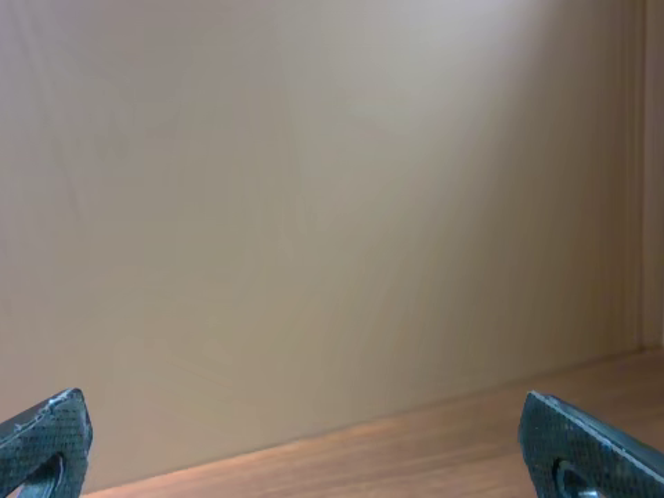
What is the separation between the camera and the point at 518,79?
1.865 feet

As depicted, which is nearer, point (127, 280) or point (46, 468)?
point (46, 468)

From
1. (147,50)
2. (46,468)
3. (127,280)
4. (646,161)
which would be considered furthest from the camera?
(646,161)

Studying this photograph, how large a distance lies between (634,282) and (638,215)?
10.1 cm

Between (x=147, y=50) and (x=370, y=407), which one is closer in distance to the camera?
(x=147, y=50)

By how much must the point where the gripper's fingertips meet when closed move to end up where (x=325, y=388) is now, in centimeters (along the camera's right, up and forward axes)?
(-0.6, -16.2, 54.1)

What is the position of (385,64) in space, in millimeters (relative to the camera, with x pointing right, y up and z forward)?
(64, 222, 540)

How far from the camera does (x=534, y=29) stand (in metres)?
0.556

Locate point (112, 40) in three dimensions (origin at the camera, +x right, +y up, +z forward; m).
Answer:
(-0.245, 0.233, 0.489)

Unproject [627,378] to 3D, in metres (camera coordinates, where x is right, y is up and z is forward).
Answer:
(0.413, -0.181, 0.637)

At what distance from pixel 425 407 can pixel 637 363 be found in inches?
12.47

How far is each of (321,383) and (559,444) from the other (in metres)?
0.575

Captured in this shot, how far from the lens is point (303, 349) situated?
0.617 metres

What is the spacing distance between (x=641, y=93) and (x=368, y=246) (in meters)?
0.411

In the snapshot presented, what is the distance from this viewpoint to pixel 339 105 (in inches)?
21.45

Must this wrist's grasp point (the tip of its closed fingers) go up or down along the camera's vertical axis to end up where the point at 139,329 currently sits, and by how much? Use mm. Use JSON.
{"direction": "down", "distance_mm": 72}

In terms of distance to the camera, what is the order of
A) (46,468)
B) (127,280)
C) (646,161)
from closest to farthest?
(46,468) → (127,280) → (646,161)

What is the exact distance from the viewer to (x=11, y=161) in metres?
0.506

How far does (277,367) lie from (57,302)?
0.296m

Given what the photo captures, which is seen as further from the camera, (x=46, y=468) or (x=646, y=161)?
(x=646, y=161)

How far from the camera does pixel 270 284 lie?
588 millimetres

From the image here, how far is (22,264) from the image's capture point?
53.9cm

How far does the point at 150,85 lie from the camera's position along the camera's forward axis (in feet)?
1.665

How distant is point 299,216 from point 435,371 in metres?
0.301

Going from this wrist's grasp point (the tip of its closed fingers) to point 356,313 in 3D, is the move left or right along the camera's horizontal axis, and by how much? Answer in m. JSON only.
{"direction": "right", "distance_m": 0.036}

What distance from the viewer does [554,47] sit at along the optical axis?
56.5cm

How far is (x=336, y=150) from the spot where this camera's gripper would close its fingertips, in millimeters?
489
